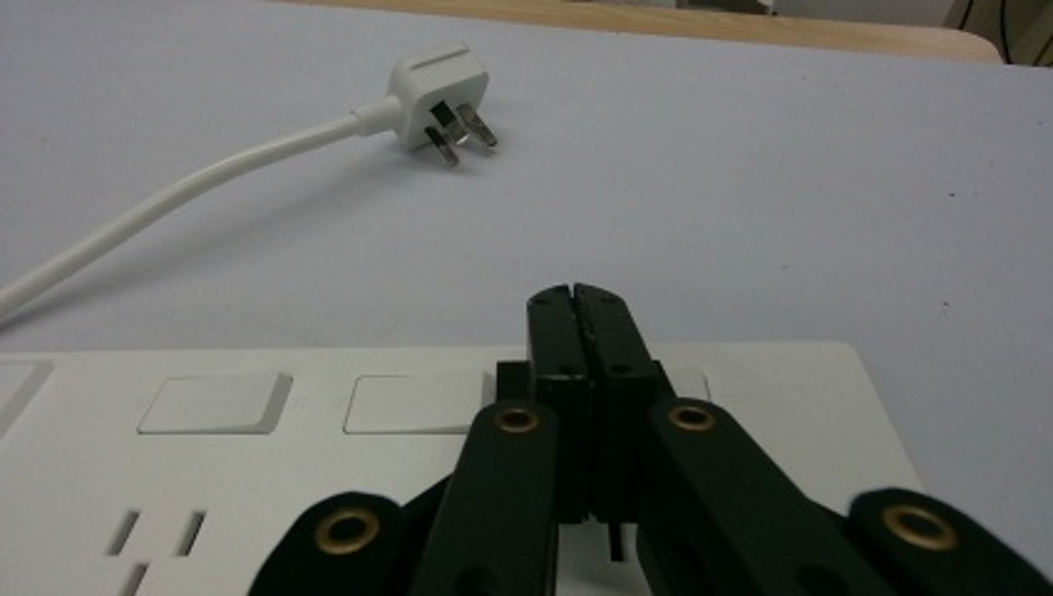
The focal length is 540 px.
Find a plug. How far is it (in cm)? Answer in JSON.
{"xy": [435, 88], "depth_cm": 19.5}
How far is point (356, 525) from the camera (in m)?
0.056
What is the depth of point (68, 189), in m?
0.218
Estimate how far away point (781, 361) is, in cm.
11.5
